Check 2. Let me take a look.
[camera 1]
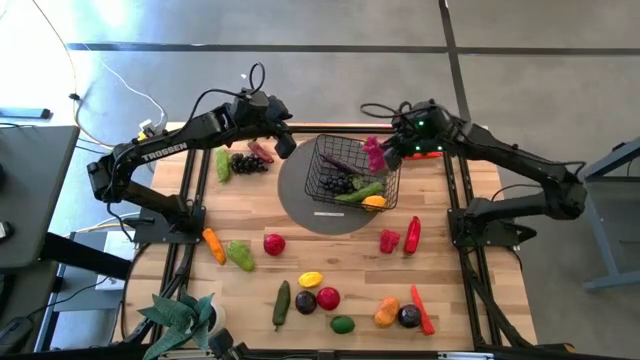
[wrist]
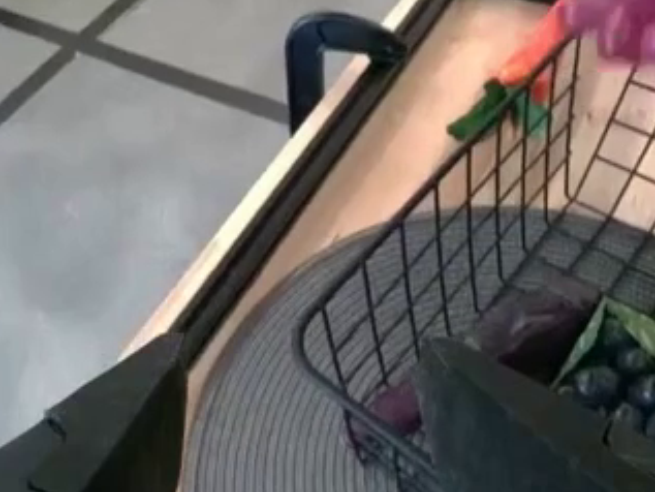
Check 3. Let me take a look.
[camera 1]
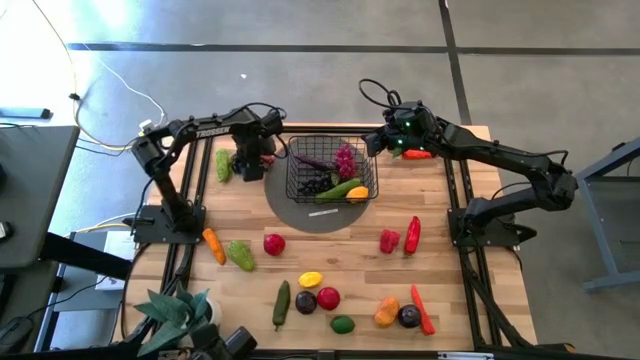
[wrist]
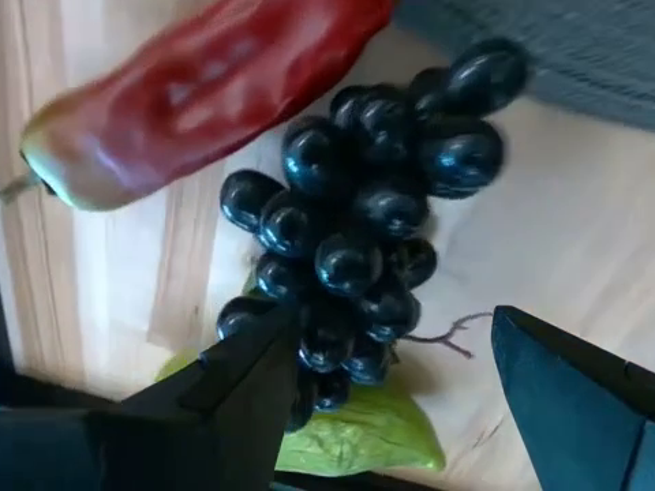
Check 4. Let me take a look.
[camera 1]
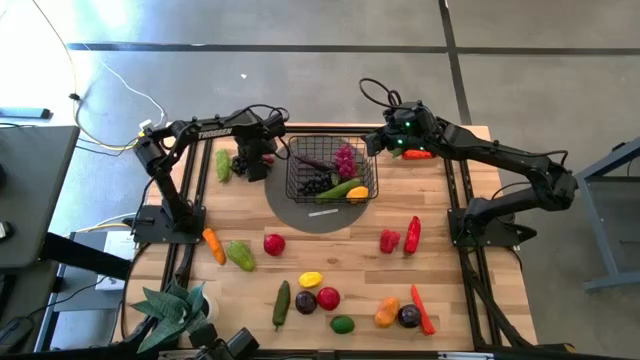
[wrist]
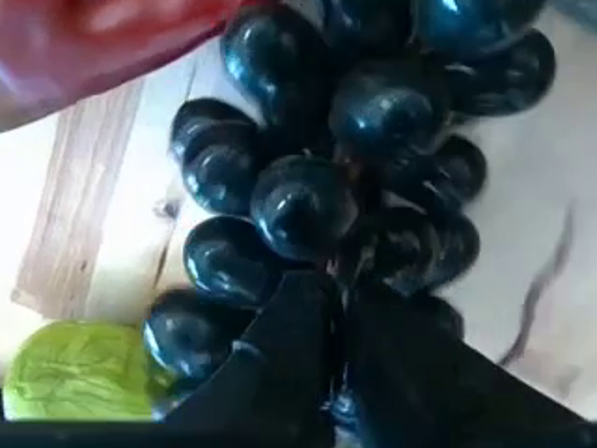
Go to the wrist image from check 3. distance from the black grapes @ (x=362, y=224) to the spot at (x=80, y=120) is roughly 0.08 m
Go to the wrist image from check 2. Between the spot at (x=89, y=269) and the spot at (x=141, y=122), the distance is 0.48 m.
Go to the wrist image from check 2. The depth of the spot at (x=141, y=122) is 1.74 m.
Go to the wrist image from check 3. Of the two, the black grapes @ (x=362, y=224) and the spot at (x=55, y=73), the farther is the spot at (x=55, y=73).
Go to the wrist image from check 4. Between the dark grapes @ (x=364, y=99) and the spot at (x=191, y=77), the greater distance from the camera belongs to the spot at (x=191, y=77).
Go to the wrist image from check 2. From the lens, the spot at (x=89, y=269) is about 1.45 m away.
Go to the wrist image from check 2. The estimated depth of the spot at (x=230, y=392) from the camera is 0.38 m.
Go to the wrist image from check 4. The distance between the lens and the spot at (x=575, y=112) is 0.14 m.
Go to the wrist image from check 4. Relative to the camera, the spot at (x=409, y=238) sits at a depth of 0.11 m.
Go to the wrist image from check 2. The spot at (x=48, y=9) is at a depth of 2.08 m.
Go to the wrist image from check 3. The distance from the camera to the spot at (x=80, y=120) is 0.12 m.
